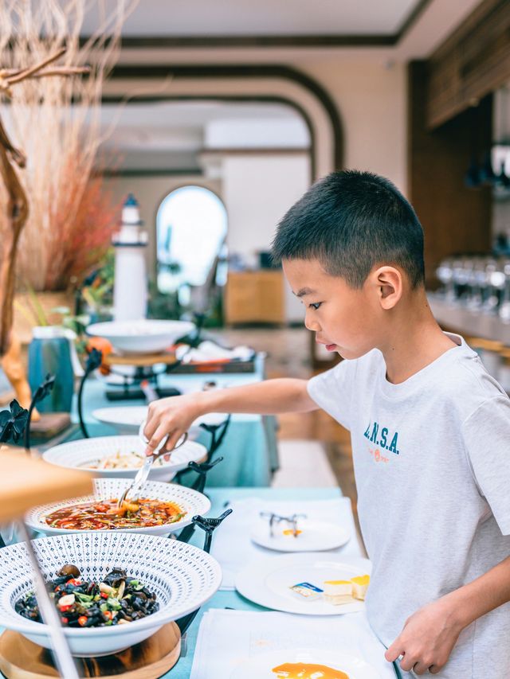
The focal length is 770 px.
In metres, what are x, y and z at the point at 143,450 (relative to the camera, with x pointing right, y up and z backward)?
(-0.19, -0.19, -1.32)

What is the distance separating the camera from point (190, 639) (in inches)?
35.7

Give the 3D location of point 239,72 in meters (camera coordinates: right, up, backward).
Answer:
(-0.13, 2.25, -6.46)

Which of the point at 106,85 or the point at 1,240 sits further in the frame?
the point at 106,85

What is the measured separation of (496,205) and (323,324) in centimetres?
616

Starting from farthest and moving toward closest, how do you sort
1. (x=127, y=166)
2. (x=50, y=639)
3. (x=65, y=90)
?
(x=127, y=166), (x=65, y=90), (x=50, y=639)

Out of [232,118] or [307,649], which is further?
[232,118]

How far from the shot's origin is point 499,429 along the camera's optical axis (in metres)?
0.87

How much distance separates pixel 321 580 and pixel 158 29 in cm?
550

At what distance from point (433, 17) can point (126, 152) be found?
941cm

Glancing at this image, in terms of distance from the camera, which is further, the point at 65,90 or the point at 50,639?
the point at 65,90

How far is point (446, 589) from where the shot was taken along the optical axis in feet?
3.07

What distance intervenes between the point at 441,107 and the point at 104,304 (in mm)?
4122

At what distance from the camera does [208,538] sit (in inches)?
35.6

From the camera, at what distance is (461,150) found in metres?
6.55

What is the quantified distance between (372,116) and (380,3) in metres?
1.50

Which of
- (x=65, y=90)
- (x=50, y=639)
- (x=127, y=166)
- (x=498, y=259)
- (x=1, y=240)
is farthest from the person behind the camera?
(x=127, y=166)

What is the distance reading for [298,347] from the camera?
9.07 metres

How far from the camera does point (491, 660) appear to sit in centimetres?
92

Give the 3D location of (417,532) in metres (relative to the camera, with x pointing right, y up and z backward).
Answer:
(0.20, -0.24, -0.95)

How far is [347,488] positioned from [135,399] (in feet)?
5.67

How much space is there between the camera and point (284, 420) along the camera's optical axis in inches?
214

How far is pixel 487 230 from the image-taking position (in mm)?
6652
